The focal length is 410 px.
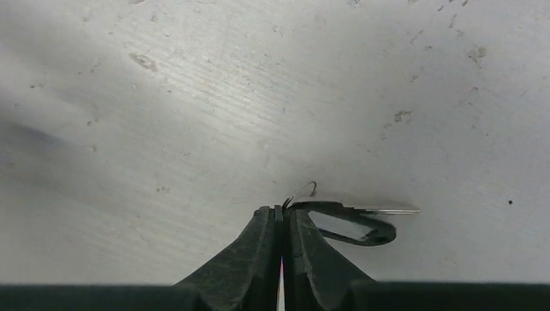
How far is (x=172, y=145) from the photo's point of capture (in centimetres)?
17.2

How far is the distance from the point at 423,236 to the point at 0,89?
0.189 meters

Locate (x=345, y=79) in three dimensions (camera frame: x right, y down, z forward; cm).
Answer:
(2.7, -2.9, 15.4)

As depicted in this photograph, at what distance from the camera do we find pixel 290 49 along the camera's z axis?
0.153 meters

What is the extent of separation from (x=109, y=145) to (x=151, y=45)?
1.87 inches

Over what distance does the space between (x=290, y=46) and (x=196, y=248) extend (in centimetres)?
10.0

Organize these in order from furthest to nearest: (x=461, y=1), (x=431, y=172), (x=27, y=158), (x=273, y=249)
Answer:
(x=27, y=158) → (x=431, y=172) → (x=461, y=1) → (x=273, y=249)

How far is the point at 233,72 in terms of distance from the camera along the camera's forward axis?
15.8 centimetres

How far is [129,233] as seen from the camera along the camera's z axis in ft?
0.620

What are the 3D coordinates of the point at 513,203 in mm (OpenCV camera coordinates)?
(98, 20, 161)

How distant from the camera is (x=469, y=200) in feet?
0.535

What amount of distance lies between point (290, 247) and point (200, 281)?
30 mm

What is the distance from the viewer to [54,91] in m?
0.170

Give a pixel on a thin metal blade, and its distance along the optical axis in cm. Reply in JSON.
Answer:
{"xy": [382, 211], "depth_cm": 16.9}

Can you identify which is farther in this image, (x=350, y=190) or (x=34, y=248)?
(x=34, y=248)

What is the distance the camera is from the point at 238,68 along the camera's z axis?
0.518ft

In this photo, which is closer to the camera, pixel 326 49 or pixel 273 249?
pixel 273 249

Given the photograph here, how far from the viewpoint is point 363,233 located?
6.83 inches
